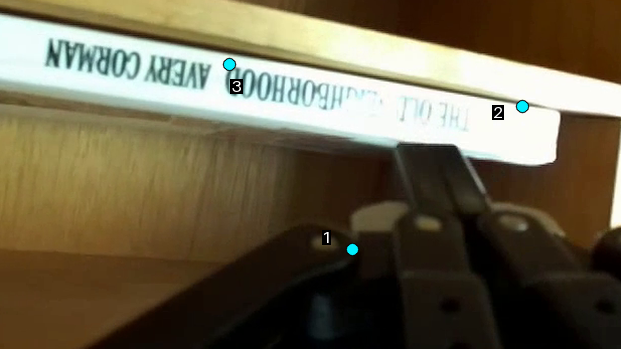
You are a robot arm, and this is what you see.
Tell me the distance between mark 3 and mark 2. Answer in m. 0.095 m
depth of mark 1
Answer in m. 0.123 m
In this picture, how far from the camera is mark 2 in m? 0.224 m
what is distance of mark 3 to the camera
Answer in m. 0.179 m
